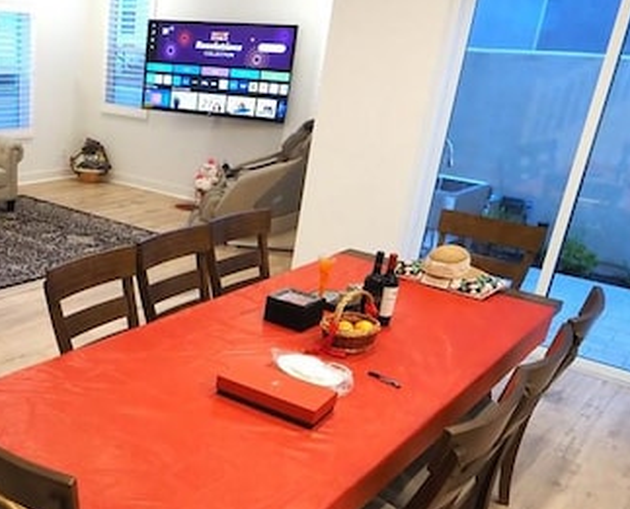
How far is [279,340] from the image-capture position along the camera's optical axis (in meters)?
2.04

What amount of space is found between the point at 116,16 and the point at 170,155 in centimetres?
175

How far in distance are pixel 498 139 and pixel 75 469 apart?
12.1 feet

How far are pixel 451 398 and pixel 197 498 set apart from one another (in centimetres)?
85

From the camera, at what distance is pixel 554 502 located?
2.75 meters

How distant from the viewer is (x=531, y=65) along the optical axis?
13.7 feet

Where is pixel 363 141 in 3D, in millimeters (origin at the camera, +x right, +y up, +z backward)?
(288, 726, -4229)

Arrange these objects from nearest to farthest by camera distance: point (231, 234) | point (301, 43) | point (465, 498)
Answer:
1. point (465, 498)
2. point (231, 234)
3. point (301, 43)

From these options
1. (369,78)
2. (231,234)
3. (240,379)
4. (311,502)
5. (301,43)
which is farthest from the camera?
(301,43)

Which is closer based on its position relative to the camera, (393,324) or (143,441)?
(143,441)

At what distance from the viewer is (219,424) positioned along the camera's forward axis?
5.01ft

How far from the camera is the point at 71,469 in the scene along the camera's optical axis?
1.27m

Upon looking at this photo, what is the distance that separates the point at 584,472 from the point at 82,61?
6740mm

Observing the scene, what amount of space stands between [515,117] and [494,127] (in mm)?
137

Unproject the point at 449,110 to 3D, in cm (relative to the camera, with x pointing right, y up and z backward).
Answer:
(81, 90, -419)

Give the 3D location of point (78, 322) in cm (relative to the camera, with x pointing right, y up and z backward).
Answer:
(-77, -22, -195)

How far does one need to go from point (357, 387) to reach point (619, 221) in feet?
9.44

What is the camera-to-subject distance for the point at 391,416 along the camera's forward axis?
1680mm

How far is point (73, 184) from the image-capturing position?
7.17m

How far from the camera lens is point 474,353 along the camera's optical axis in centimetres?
216

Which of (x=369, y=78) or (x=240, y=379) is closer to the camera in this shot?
(x=240, y=379)

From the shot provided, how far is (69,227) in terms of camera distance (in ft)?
18.0

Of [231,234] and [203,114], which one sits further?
[203,114]
